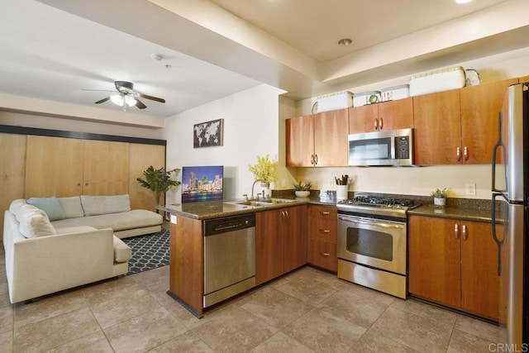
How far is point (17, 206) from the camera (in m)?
3.623
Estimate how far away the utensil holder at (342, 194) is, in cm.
333.8
